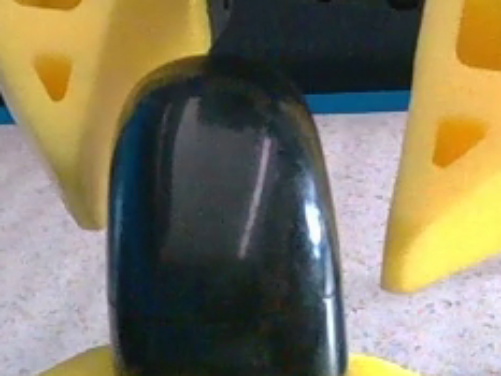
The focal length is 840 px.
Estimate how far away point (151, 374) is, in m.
0.06
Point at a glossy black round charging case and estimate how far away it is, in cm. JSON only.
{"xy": [224, 299], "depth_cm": 6.2}
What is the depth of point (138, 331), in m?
0.06
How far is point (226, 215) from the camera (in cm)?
6.5
